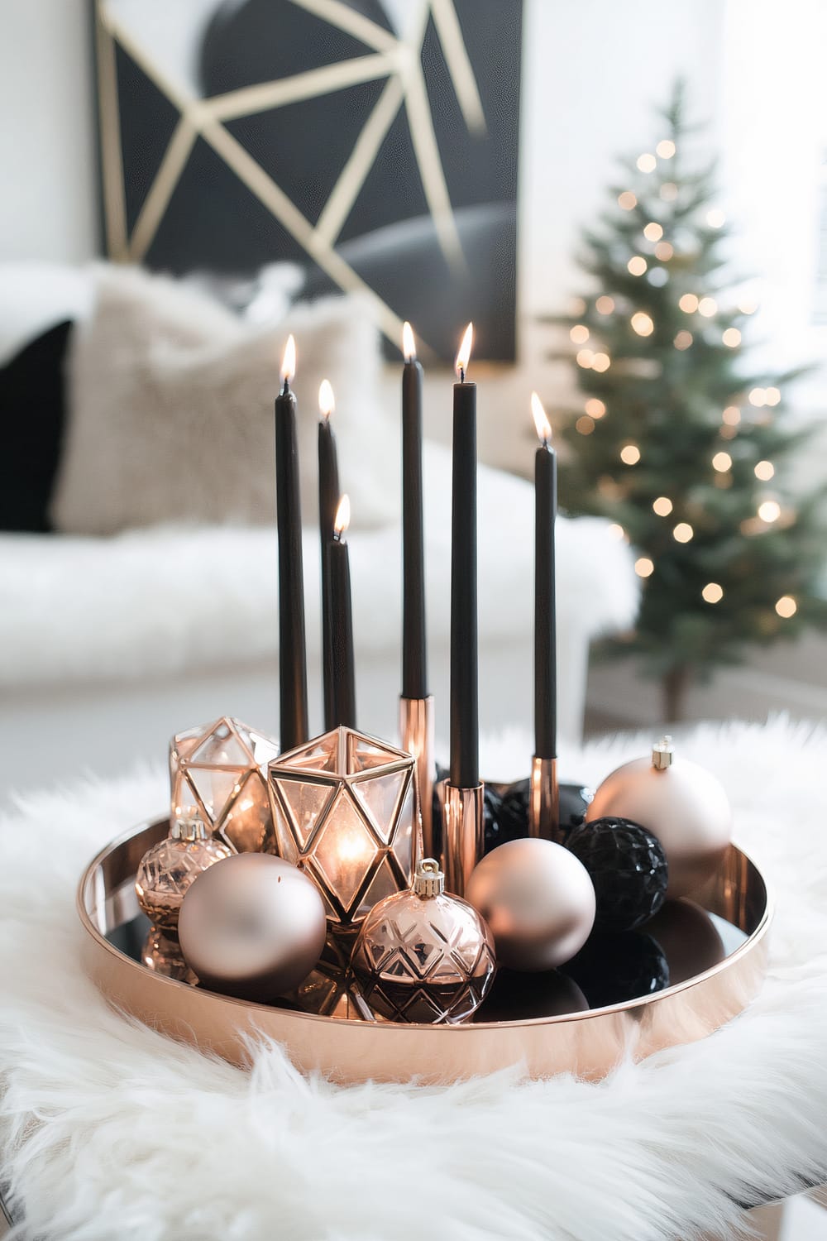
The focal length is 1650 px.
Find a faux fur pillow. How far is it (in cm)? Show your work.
Location: (211, 411)
Opposite edges: (69, 414), (380, 406)
Size in pixels = √((380 − 69)² + (414 − 406)²) = 311 px
Real size ≈ 44.1 cm
Distance = focal length × real size ÷ size in pixels = 1650 × 44.1 ÷ 311 = 234.0 cm
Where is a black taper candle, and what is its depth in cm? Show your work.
Location: (464, 581)
Opposite edges: (464, 786), (467, 328)
Size in pixels = √((467 − 464)² + (786 − 328)²) = 458 px
Real size ≈ 25.8 cm
Distance = focal length × real size ÷ size in pixels = 1650 × 25.8 ÷ 458 = 92.9 cm
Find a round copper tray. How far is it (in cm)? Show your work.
Location: (430, 1042)
Opposite edges: (93, 978), (748, 1003)
Size in pixels = √((748 − 93)² + (1003 − 978)²) = 655 px
Real size ≈ 34.9 cm
Distance = focal length × real size ÷ size in pixels = 1650 × 34.9 ÷ 655 = 87.9 cm
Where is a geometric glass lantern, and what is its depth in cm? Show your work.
Location: (345, 819)
Opposite edges: (327, 732), (362, 918)
Size in pixels = √((362 − 327)² + (918 − 732)²) = 189 px
Real size ≈ 11.0 cm
Distance = focal length × real size ÷ size in pixels = 1650 × 11.0 ÷ 189 = 96.0 cm
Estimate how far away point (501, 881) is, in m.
0.937
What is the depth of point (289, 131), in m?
3.326
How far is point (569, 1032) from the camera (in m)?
0.854
